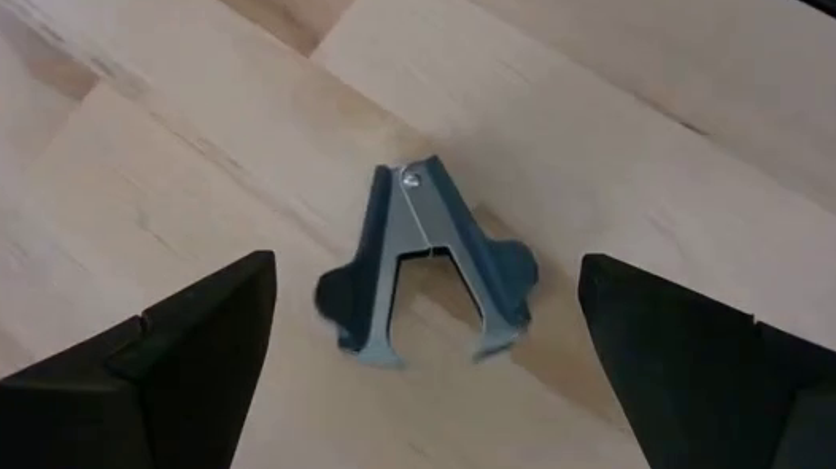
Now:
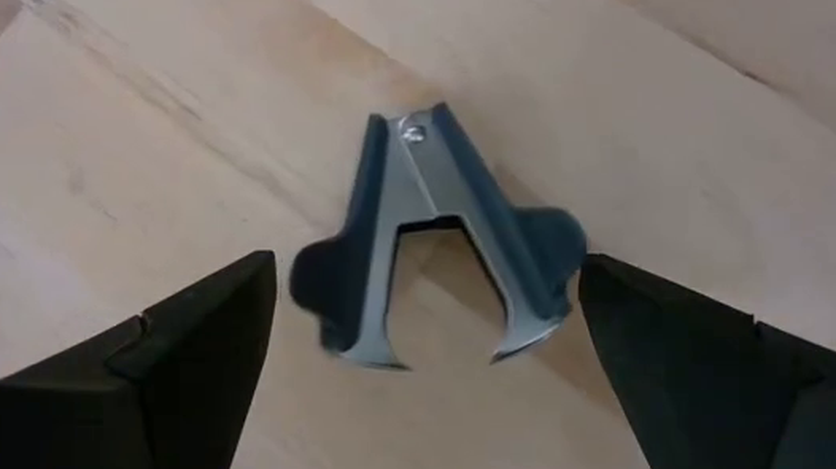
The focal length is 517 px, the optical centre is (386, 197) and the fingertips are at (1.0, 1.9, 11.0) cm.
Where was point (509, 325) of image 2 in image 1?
[483, 332]
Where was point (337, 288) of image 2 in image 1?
[351, 303]
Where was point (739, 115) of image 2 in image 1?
[686, 163]
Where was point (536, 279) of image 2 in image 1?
[503, 296]
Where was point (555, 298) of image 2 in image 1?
[518, 311]
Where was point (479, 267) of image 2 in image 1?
[463, 287]
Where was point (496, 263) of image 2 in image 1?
[474, 283]
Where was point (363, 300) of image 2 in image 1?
[371, 312]
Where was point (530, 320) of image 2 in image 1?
[499, 328]
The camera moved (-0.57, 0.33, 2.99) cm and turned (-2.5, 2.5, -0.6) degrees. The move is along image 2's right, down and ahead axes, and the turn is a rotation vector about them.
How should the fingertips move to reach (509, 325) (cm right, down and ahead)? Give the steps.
Match in image 1: (483, 332)
Lens distortion: small
With the camera's turn undone = (483, 332) rotated by (2.5, -2.5, 0.6) degrees = (458, 308)
Disparity in x = 458 - 509 = -51 px
Pixels from centre = 458 - 386 = 72 px
Depth = (focal length * move right - pixels from centre * move ahead) / disparity = (517 * (-0.57) - 72 * 2.99) / (-51) = (-294.69 - 215.28) / (-51) = -509.97 / (-51) = 10.0 cm
Right of the camera = (x - centre x) * depth / focal length = (509 - 386) * 10.0 / 517 = 2.4 cm
Down from the camera = (y - centre y) * depth / focal length = (325 - 197) * 10.0 / 517 = 2.5 cm
From the fingertips = (right, down, depth) - fingertips = (2.4, 2.5, 10.0) - (1.0, 1.9, 11.0) = (1.4, 0.6, -1.0) cm
Between the fingers? yes
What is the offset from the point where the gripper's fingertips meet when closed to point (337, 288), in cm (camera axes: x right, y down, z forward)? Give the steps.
Match in image 1: (351, 303)
Lens distortion: small, but the parallax is too slight for a reliable depth
Depth ≈ 10.4 cm
Right of the camera = (x - centre x) * depth / focal length = (337 - 386) * 10.4 / 517 = -1.0 cm
Down from the camera = (y - centre y) * depth / focal length = (288 - 197) * 10.4 / 517 = 1.8 cm
From the fingertips = (right, down, depth) - fingertips = (-1.0, 1.8, 10.4) - (1.0, 1.9, 11.0) = (-2.0, -0.1, -0.6) cm
Between the fingers? yes
